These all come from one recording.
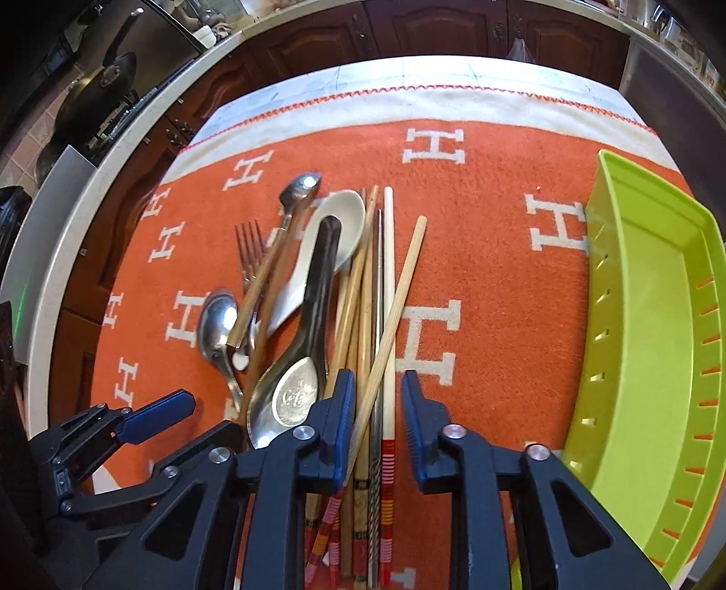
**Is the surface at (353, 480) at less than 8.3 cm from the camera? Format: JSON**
{"answer": false}

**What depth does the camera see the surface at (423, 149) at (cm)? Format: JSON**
{"answer_cm": 21.8}

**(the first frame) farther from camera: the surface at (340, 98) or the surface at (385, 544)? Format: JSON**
{"answer": "surface at (340, 98)"}

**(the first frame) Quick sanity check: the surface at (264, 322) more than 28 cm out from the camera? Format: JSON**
{"answer": false}

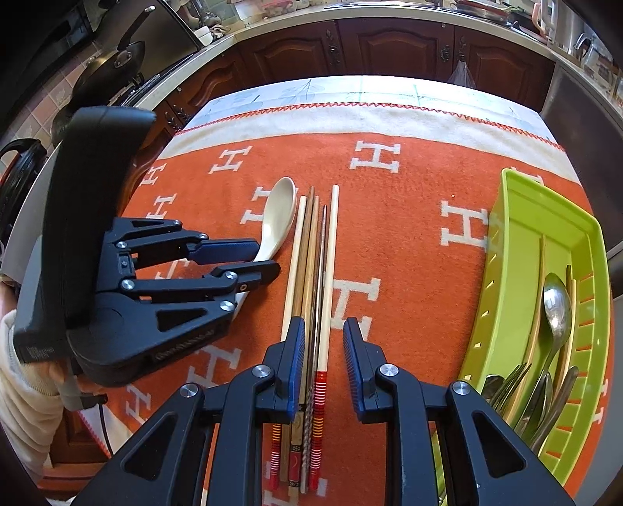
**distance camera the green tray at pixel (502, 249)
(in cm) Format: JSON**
{"answer_cm": 13.4}

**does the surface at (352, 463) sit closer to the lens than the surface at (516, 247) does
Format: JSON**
{"answer": true}

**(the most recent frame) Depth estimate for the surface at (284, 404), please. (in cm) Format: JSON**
{"answer_cm": 6.9}

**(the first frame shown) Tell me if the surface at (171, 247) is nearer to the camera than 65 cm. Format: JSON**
{"answer": true}

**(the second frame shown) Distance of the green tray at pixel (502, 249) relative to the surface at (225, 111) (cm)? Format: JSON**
{"answer_cm": 55.0}

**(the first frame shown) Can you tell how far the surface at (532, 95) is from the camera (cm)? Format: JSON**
{"answer_cm": 22.8}

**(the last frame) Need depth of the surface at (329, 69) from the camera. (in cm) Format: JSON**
{"answer_cm": 78.2}

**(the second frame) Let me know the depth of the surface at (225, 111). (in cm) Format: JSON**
{"answer_cm": 41.2}

